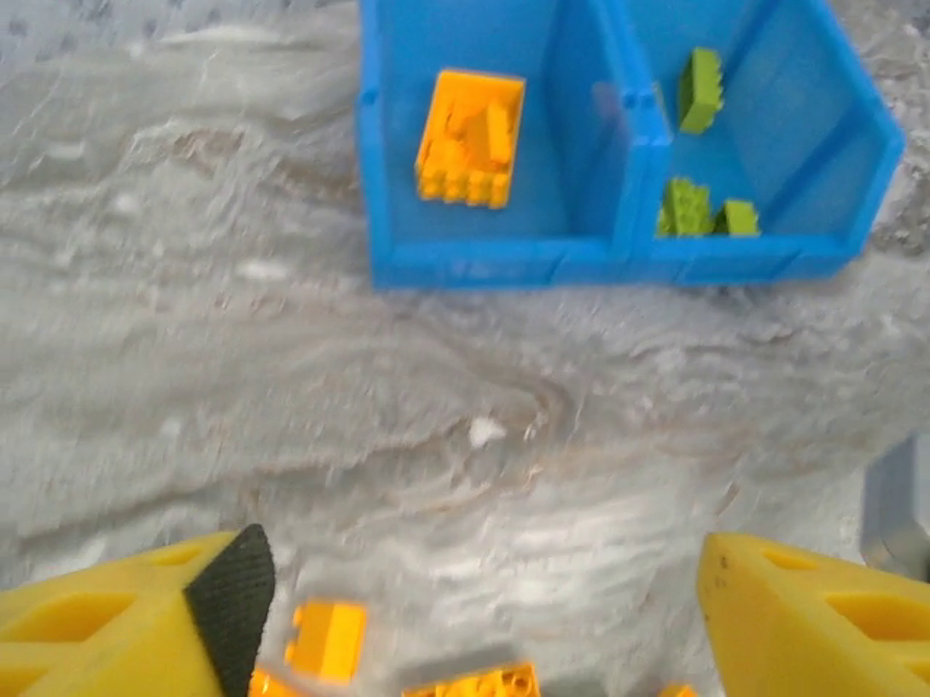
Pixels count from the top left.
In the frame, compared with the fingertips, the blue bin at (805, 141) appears higher.
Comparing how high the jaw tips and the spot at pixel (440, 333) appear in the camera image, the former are lower.
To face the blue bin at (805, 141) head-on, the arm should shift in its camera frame up.
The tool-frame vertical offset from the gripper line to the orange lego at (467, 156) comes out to 0.8 in up.
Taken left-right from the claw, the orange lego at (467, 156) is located 0.4 in to the left.
